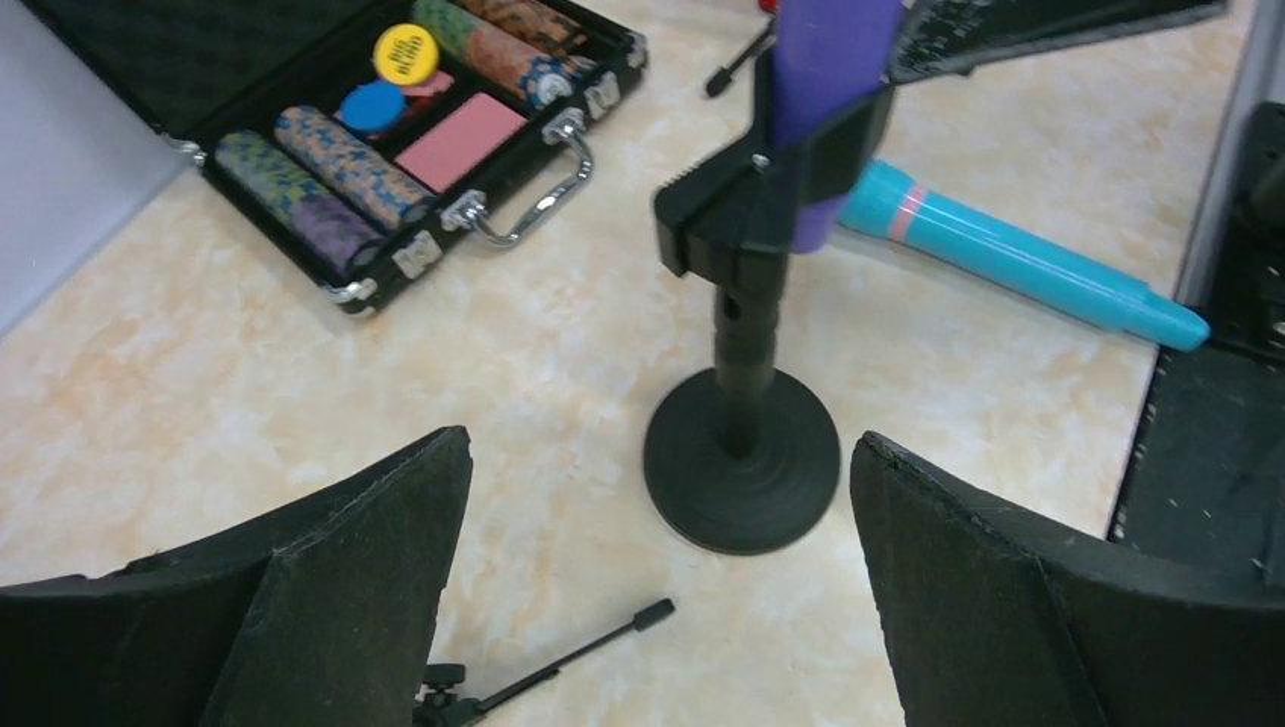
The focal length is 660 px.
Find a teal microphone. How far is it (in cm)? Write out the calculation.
Pixel: (894, 211)
Edge pixels: (1017, 291), (1039, 236)
Size in pixels = √((1039 - 1017)² + (291 - 236)²) = 59 px
Actual size ≈ 3.3 cm
Depth = focal length × actual size / size in pixels = 660 × 3.3 / 59 = 36.9 cm
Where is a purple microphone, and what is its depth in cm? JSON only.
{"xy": [837, 34], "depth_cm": 16.7}
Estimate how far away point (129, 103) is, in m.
0.46
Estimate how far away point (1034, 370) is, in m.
0.38
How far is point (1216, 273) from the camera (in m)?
0.38
